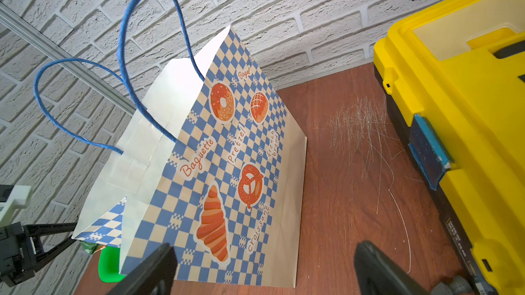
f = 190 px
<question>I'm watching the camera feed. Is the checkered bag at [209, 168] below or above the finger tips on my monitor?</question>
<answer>above</answer>
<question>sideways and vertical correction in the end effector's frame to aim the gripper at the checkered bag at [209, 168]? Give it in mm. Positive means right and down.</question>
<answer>(-65, 27)</answer>
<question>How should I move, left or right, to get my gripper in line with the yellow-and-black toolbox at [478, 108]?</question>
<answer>right</answer>
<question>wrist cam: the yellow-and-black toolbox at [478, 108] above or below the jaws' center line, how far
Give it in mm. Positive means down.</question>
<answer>-39</answer>
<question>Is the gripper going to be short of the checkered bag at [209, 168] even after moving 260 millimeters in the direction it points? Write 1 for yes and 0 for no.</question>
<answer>0</answer>
